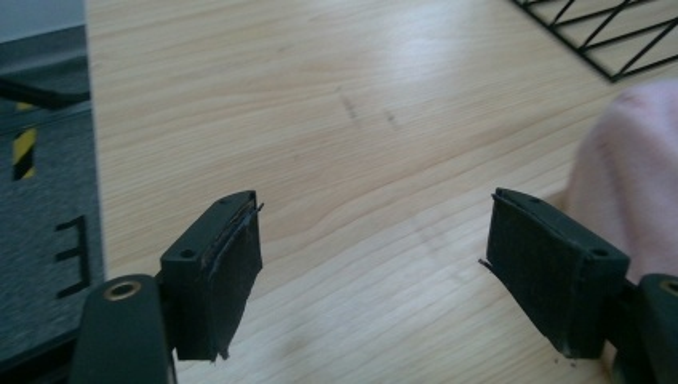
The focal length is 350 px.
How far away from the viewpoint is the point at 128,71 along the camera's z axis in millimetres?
241

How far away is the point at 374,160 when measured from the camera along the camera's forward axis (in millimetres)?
195

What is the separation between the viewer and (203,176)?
193 millimetres

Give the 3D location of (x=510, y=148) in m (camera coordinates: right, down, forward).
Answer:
(0.098, -0.025, 0.197)

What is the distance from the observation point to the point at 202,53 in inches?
9.78

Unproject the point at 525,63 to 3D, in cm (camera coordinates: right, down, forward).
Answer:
(12.6, -8.7, 23.3)

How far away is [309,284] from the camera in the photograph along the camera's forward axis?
6.31 inches

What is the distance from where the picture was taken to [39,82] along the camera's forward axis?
1130mm

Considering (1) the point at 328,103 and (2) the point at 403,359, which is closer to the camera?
(2) the point at 403,359

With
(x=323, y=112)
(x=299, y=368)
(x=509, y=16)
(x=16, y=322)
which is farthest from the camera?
(x=16, y=322)

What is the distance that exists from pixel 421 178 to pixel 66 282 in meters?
1.011

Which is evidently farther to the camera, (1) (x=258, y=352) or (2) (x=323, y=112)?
(2) (x=323, y=112)

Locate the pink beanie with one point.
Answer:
(632, 184)

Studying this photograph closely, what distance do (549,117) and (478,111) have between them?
42 mm

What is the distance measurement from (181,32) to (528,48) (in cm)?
25.4

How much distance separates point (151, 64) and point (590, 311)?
27.8 centimetres

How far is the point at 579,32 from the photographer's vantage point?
0.248 meters

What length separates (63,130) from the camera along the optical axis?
43.33 inches
